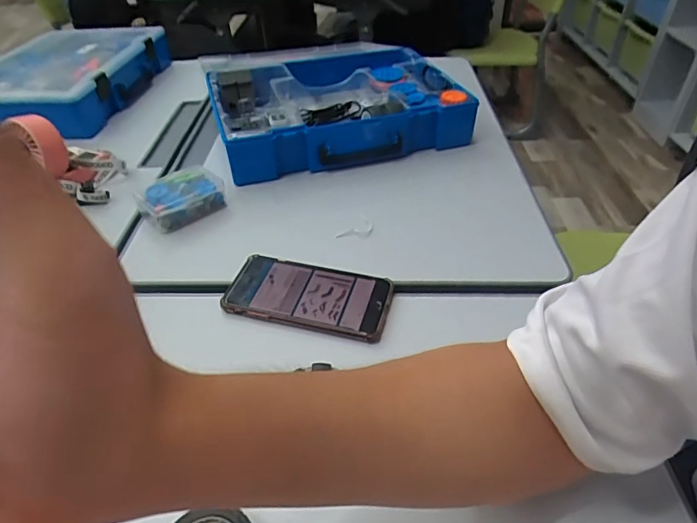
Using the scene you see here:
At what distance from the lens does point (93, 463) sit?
129 mm

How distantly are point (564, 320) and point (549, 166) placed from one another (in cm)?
160.7

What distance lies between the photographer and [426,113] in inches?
26.16

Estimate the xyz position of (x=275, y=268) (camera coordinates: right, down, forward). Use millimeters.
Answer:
(-76, 7, 503)

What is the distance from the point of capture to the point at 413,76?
0.767 meters

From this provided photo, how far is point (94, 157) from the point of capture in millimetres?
671

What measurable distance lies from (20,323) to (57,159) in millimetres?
612

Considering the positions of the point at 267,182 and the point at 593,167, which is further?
the point at 593,167

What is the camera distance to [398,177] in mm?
672

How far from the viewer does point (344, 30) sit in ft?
7.367

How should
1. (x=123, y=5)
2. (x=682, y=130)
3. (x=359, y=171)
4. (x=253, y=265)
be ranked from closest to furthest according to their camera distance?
1. (x=253, y=265)
2. (x=359, y=171)
3. (x=123, y=5)
4. (x=682, y=130)

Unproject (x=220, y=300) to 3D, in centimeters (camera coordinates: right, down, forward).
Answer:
(-12.8, 3.9, 48.0)

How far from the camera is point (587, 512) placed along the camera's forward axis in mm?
328

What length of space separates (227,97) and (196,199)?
23.5 cm

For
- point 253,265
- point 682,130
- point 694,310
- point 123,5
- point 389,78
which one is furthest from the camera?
point 682,130

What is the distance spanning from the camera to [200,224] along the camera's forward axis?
587 mm

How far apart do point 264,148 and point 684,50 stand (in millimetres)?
1716

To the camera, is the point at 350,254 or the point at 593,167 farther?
the point at 593,167

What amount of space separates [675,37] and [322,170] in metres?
1.705

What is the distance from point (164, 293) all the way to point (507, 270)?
440 millimetres

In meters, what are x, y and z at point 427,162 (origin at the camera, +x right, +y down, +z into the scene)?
(0.113, -0.141, 0.692)

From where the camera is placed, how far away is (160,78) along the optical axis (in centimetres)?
96.0

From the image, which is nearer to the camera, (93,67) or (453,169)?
(453,169)
